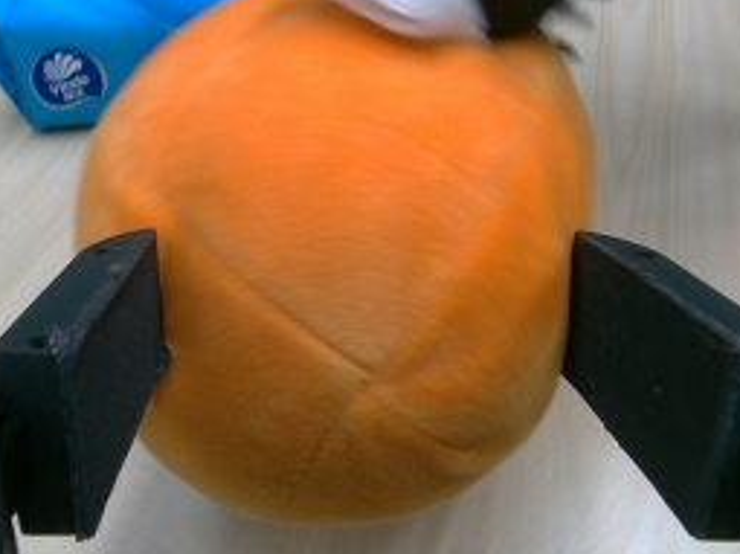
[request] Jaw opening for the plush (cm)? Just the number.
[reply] 7.8
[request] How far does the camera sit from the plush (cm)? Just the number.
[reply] 8.5
